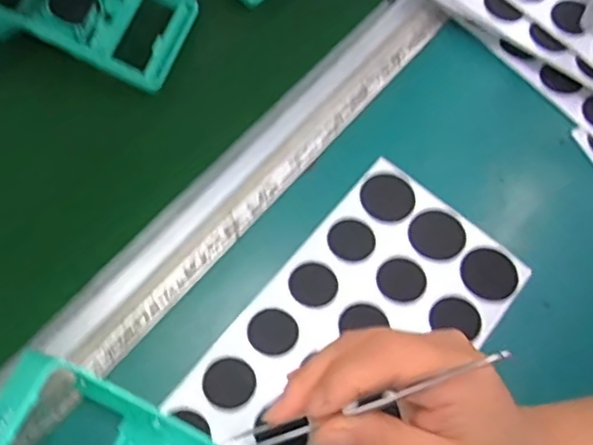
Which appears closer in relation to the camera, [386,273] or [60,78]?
[386,273]

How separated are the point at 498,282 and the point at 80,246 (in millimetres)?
299

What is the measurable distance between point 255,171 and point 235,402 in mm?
145

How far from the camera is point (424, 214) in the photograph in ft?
1.279

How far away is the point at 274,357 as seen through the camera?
347 mm

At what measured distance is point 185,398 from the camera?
0.334 m

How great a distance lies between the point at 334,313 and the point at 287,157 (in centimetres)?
10.8

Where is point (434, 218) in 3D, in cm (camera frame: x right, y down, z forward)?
(8.5, -0.3, 39.0)

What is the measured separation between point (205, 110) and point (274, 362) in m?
0.207

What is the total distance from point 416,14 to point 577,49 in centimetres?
11.0

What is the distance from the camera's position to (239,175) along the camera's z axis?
39.5 cm

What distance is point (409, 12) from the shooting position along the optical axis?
456mm

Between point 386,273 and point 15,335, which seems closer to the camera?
point 386,273

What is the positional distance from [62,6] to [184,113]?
0.111m

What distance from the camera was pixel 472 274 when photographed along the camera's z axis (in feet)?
1.232

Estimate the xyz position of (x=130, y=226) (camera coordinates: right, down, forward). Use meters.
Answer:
(-0.128, 0.003, 0.465)

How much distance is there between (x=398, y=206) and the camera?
0.389 meters

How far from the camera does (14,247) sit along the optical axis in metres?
0.457

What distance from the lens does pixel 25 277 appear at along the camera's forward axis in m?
0.461

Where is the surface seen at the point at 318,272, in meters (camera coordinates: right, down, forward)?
(0.013, 0.030, 0.368)
